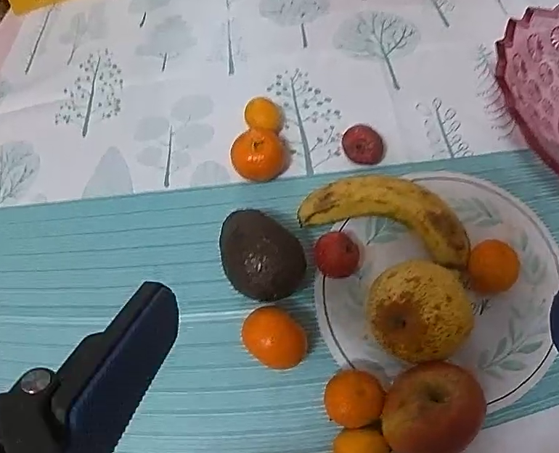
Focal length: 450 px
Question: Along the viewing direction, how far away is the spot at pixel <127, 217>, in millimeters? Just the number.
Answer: 378

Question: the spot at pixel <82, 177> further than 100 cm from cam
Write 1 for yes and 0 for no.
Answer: 0

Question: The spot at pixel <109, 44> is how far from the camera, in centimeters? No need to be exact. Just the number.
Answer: 49

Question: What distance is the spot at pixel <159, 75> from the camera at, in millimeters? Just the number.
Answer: 453

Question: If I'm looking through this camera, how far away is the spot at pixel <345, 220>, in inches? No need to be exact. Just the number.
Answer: 14

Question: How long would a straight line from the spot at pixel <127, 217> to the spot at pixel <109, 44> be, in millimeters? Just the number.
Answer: 247

